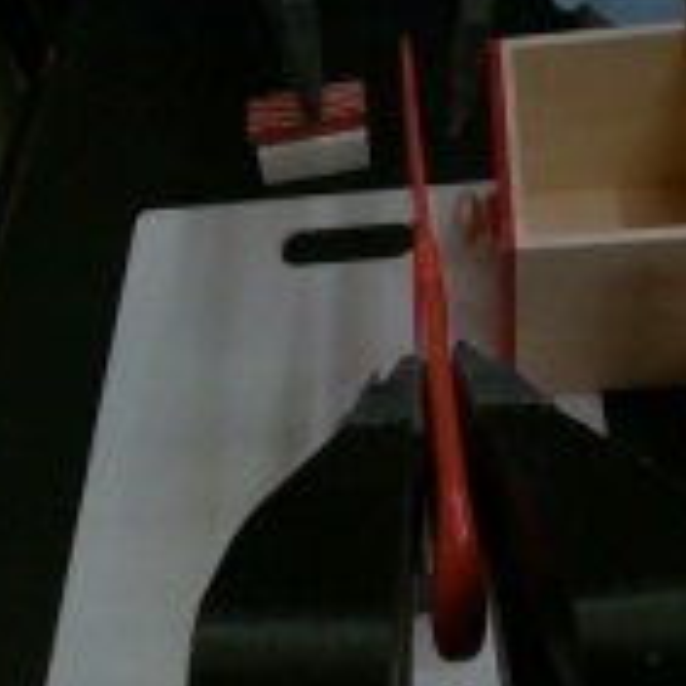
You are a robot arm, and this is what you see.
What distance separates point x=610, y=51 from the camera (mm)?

400

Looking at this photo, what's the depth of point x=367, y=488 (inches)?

3.7

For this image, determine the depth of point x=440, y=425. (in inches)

4.6

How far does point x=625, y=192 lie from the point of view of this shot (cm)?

45.0

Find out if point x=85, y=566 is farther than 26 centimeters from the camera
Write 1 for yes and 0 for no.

1

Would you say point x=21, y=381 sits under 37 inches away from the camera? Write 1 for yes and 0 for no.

1

